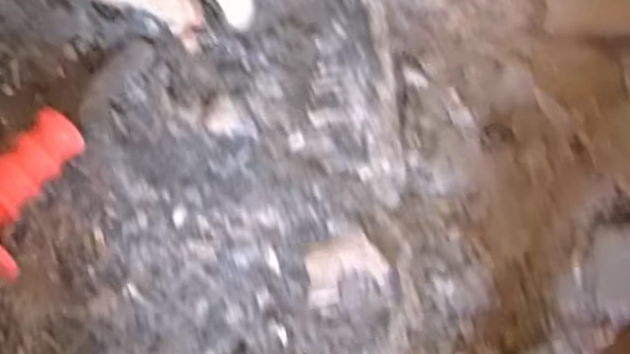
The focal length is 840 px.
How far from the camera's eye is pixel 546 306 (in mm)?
623

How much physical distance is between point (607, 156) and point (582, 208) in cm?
4.2

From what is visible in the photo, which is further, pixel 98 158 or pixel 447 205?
pixel 447 205

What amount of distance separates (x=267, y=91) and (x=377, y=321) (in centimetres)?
16.3

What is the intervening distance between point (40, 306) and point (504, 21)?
39.2cm

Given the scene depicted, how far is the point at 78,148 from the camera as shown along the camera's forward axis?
1.681ft

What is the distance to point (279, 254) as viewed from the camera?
52.6 cm

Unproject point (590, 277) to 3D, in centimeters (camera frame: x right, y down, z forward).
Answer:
(19.8, 7.2, 62.7)

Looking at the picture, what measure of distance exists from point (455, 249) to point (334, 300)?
131 mm

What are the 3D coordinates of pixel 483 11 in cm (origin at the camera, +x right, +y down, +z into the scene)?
(12.8, -12.6, 64.8)

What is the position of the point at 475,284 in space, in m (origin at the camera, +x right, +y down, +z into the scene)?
(0.113, 0.076, 0.609)

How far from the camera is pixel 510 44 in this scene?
643mm

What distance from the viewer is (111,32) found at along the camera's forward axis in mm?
555

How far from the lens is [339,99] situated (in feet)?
1.804

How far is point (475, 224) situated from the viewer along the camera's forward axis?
627 mm

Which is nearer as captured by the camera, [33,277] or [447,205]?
[33,277]

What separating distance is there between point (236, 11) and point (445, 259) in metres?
0.231

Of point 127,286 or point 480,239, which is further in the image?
point 480,239

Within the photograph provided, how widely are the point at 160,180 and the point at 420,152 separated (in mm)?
193

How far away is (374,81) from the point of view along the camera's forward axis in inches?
21.79

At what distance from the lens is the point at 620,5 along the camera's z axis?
24.49 inches
